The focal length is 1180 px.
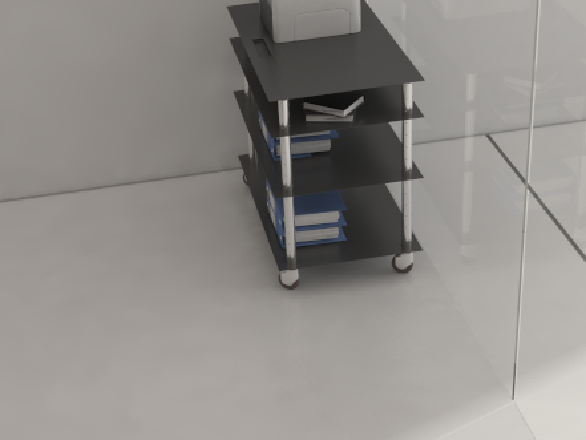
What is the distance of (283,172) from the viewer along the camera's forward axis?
4.39 meters

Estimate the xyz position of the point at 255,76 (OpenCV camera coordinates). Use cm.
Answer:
(-15, -58, 472)

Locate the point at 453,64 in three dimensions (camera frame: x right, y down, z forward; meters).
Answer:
(0.55, -0.54, 4.15)

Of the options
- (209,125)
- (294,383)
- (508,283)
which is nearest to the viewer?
(508,283)

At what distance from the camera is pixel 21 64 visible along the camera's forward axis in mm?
5069

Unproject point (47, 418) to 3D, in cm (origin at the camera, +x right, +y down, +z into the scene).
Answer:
(-86, 69, 406)

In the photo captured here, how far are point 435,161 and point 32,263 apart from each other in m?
1.73

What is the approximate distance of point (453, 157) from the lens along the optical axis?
4.31m

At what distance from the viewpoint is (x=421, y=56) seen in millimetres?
4526

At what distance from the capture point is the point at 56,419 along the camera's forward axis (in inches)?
159

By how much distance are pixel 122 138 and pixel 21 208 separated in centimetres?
56

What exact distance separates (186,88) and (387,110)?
1229 mm

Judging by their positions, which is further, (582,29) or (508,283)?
(508,283)

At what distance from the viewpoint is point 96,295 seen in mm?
4690

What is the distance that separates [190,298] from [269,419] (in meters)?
0.80

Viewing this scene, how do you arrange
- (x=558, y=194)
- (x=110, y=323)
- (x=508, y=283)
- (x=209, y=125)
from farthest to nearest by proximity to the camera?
(x=209, y=125) → (x=110, y=323) → (x=508, y=283) → (x=558, y=194)

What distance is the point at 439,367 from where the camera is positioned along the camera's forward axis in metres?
4.23

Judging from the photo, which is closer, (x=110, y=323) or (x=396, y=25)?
(x=110, y=323)

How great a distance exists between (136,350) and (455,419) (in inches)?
47.1

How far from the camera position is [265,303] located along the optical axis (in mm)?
4600

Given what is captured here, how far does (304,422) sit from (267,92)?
1.17 meters

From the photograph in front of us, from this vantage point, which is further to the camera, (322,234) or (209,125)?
(209,125)

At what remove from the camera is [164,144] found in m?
5.41
